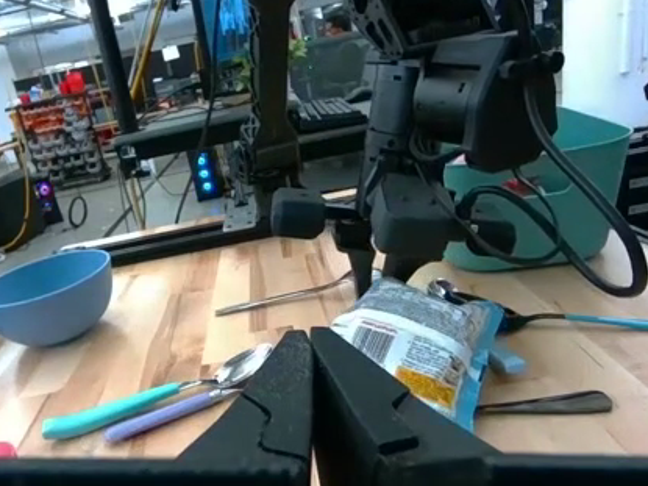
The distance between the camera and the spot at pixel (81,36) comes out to 172.0 in.
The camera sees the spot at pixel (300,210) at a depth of 15.2 in.
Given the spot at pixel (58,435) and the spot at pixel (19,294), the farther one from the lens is the spot at pixel (19,294).
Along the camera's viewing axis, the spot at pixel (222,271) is 24.9 in out.
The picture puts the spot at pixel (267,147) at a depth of 27.4 in.
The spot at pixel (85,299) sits 19.4 in from the camera.
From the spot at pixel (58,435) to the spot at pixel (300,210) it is 10.0 in.
